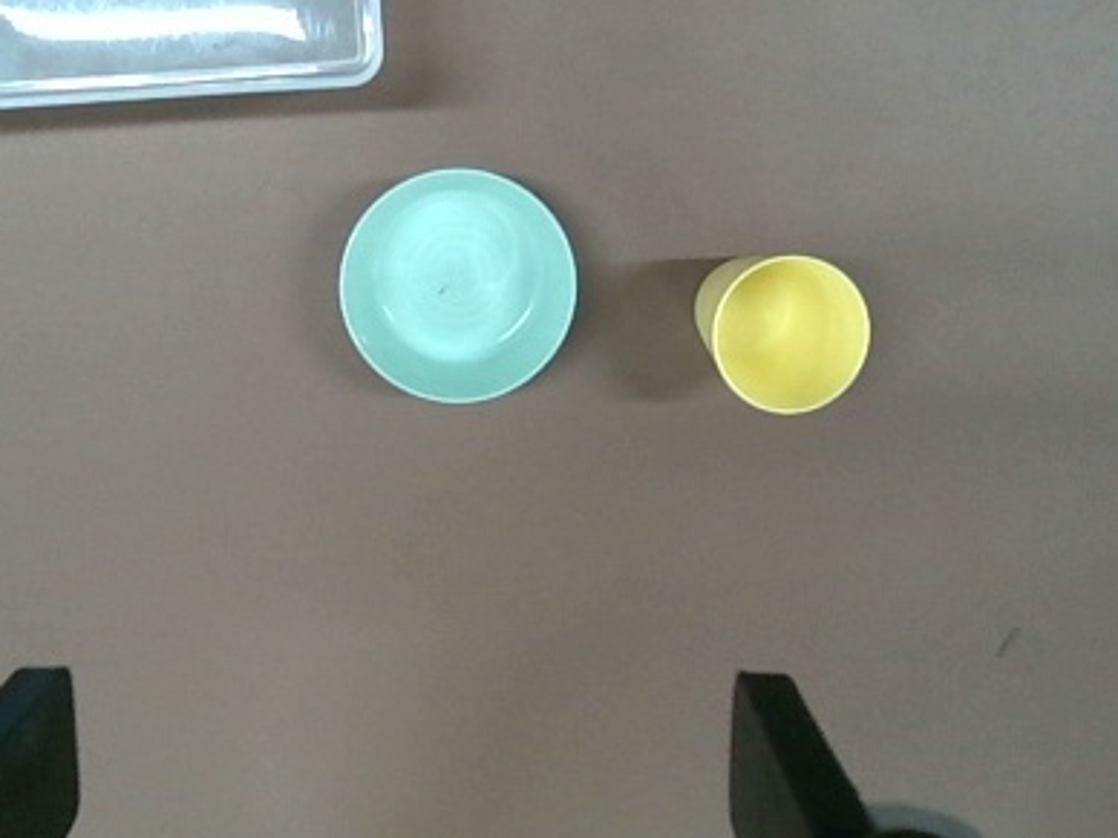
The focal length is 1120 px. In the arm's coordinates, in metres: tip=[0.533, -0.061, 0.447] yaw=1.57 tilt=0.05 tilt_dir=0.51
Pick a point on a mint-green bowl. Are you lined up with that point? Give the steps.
Mint-green bowl: at (459, 277)
Spot straight below the gripper: (435, 325)
Gap right in the picture ≈ 0.013 m
Gap up in the picture ≈ 0.026 m
Picture right, in the arm's axes = (cos(yaw), sin(yaw)) = (cos(1.57), sin(1.57)) = (0.001, 1.000)
Picture up, in the arm's axes = (-sin(yaw), cos(yaw)) = (-1.000, 0.001)
Move = gap right × picture right + gap up × picture up = 0.013 × (0.001, 1.000) + 0.026 × (-1.000, 0.001) = (-0.026, 0.013) m
Goal = tip + move = (0.533, -0.061) + (-0.026, 0.013) = (0.507, -0.048) m
Length of the move = √((-0.026)² + 0.013²) = 0.029 m
Lined up (within 0.02 m)? 0.029 ≥ 0.02, so no
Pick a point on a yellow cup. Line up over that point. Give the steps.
Yellow cup: at (782, 321)
Spot straight below the gripper: (435, 325)
Gap right in the picture ≈ 0.177 m
Gap up in the picture ≈ 0.005 m
Picture right, in the arm's axes = (cos(yaw), sin(yaw)) = (cos(1.57), sin(1.57)) = (0.001, 1.000)
Picture up, in the arm's axes = (-sin(yaw), cos(yaw)) = (-1.000, 0.001)
Move = gap right × picture right + gap up × picture up = 0.177 × (0.001, 1.000) + 0.005 × (-1.000, 0.001) = (-0.005, 0.177) m
Goal = tip + move = (0.533, -0.061) + (-0.005, 0.177) = (0.528, 0.116) m
Length of the move = √((-0.005)² + 0.177²) = 0.177 m
Lined up before moving (within 0.02 m)? 0.177 ≥ 0.02, so no
